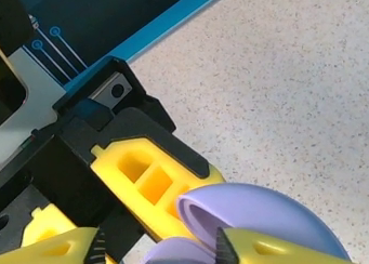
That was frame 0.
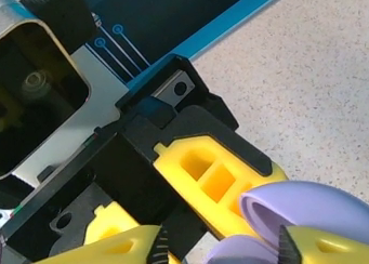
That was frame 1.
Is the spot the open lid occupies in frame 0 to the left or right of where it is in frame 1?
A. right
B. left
B
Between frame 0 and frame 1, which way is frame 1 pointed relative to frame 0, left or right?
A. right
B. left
B
